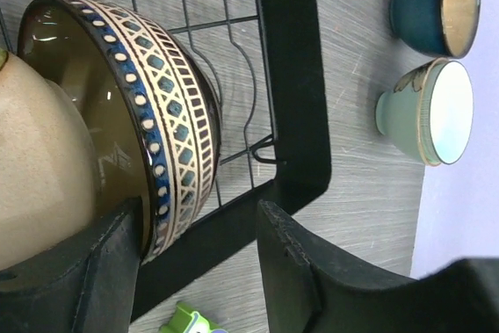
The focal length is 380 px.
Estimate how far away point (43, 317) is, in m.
0.058
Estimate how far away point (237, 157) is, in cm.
27.5
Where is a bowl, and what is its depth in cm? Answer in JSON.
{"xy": [135, 83], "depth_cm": 11.4}
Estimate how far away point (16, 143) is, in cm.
9.6
